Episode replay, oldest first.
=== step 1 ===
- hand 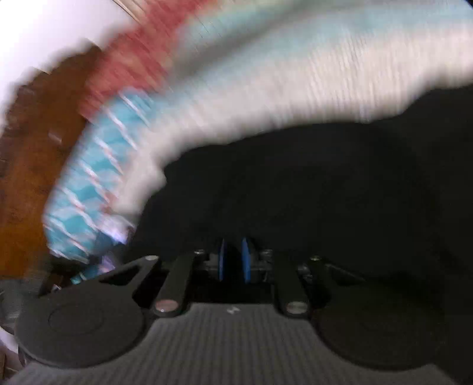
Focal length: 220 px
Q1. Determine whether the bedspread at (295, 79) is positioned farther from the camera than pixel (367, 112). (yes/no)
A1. Yes

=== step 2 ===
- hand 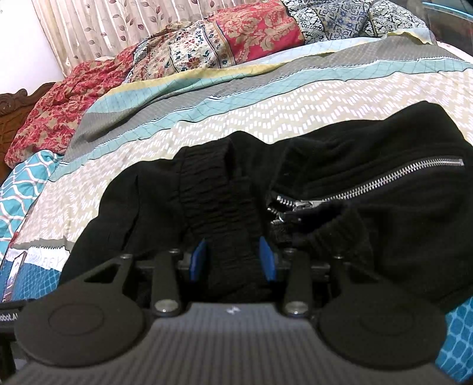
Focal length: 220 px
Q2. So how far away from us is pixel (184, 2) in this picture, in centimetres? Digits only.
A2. 88.1

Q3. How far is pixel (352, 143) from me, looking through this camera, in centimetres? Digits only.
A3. 13.7

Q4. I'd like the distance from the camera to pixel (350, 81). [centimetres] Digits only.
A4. 30.3

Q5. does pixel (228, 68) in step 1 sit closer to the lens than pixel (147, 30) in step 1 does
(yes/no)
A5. Yes

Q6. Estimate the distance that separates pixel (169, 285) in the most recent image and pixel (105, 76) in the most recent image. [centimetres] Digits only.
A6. 112.8

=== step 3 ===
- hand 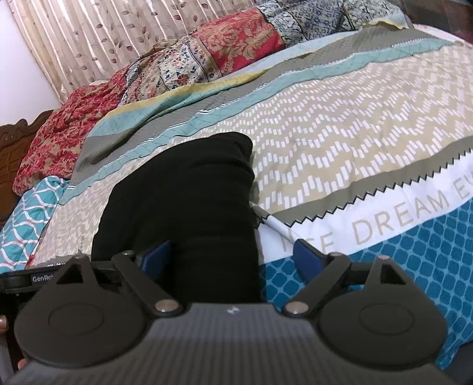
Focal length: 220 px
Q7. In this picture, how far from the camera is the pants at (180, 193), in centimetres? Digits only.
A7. 16.8

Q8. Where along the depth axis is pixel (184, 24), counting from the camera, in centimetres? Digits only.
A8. 99.5

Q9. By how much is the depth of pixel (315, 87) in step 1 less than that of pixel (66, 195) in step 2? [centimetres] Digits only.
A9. 16.9

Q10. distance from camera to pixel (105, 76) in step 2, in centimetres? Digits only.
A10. 83.5

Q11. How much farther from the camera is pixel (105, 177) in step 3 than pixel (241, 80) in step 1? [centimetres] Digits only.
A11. 18.8

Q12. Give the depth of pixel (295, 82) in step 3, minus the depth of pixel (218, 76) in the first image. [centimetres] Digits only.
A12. -6.6

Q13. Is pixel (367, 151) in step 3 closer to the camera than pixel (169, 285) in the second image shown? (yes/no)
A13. No

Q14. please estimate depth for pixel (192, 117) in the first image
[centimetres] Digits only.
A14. 39.7

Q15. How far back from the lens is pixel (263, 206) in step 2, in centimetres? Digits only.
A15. 14.5

